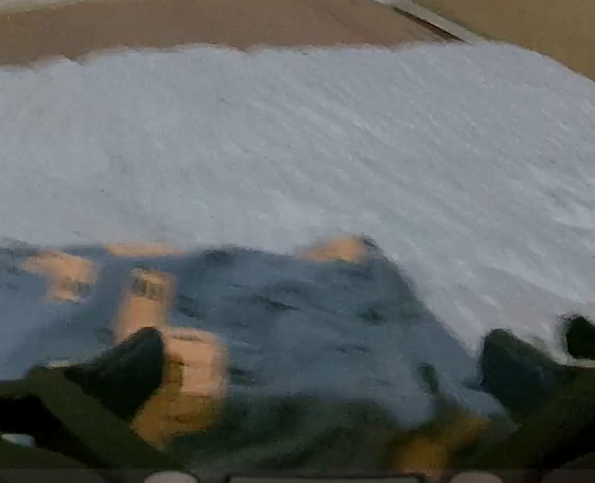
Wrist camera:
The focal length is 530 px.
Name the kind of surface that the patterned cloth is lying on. A pale, fabric-covered surface
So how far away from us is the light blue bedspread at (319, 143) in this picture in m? 0.420
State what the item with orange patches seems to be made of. Fabric
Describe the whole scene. A slate-blue cloth with orange patches lies across a pale grey-blue fabric surface. The dark fingers of a gripper reach in from the bottom corners, and a brown area is visible at the top. The image is rather blurry.
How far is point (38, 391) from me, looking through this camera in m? 0.087
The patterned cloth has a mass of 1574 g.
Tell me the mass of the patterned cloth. The patterned cloth has a mass of 1574 g.
